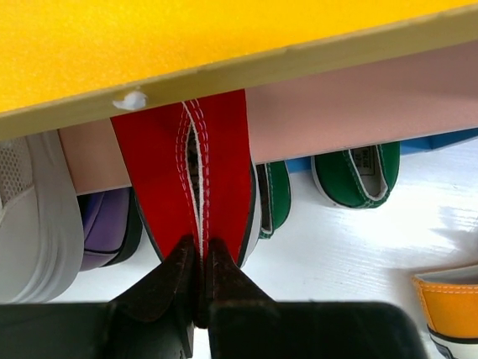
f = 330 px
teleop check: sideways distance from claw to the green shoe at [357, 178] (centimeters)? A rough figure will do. right 10 centimeters
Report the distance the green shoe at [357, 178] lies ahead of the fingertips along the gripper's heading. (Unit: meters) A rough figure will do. ~0.08 meters
